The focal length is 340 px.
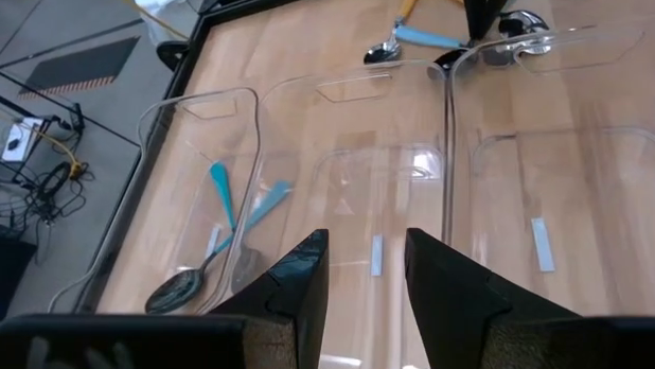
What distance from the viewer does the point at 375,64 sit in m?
0.439

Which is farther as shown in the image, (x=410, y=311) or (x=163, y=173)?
(x=163, y=173)

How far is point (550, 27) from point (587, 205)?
210 millimetres

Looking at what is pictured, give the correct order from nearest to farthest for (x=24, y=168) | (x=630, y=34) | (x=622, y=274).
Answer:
(x=622, y=274), (x=630, y=34), (x=24, y=168)

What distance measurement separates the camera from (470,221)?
30.6 centimetres

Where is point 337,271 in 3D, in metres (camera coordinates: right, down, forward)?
(0.010, 0.085, 0.334)

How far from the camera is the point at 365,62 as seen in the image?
443 mm

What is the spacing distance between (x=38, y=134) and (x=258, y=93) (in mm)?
2791

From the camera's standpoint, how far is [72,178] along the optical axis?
2319 mm

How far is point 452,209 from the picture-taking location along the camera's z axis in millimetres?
317

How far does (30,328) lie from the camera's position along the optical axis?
0.116 ft

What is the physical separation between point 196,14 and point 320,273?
719 mm

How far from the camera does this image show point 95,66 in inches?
117.99

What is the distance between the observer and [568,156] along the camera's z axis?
297 millimetres

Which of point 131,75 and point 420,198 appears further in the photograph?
point 131,75

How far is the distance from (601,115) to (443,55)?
170 mm

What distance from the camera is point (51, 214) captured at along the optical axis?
2231 millimetres

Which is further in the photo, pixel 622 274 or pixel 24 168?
pixel 24 168

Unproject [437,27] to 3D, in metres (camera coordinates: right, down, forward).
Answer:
(0.137, -0.197, 0.428)

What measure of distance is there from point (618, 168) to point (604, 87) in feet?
0.281

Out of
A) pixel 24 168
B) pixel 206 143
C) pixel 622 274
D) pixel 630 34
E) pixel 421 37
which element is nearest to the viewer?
pixel 622 274

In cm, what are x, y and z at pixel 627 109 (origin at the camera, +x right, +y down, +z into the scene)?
(26.3, -6.5, 29.5)

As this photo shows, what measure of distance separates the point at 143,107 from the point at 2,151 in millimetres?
1142
